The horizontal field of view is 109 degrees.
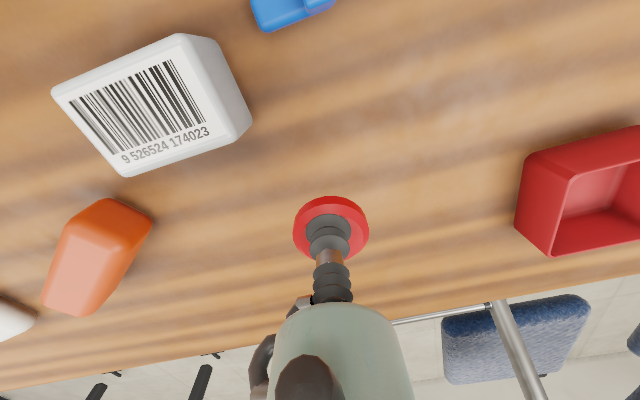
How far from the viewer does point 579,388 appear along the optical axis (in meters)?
1.910

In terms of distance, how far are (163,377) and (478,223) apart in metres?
3.020

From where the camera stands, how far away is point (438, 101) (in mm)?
178

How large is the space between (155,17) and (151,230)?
0.191 metres

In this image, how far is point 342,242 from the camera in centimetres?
10.8

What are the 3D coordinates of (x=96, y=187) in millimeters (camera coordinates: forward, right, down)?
(214, -209, -12)

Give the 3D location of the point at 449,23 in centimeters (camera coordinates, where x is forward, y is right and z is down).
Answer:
(15.2, 8.6, -11.7)

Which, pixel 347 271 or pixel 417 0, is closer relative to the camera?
pixel 347 271

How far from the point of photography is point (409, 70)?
16.6 centimetres

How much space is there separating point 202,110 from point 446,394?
3000mm

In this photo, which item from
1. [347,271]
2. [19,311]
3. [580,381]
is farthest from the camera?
[580,381]

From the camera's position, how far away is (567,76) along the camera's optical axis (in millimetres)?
170

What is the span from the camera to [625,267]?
0.926 ft

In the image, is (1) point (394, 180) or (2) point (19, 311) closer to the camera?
(1) point (394, 180)

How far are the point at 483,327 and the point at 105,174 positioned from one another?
1.068 m

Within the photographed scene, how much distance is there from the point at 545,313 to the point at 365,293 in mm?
874

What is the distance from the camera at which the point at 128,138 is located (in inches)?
5.50

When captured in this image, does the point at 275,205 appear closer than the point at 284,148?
No

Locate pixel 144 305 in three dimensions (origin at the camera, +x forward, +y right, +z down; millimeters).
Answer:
(310, -238, 143)

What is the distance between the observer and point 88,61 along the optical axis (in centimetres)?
16.1

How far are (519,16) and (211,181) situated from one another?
0.857ft

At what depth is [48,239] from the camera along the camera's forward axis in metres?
0.246

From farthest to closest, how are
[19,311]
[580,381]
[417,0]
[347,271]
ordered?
[580,381] > [19,311] > [417,0] > [347,271]
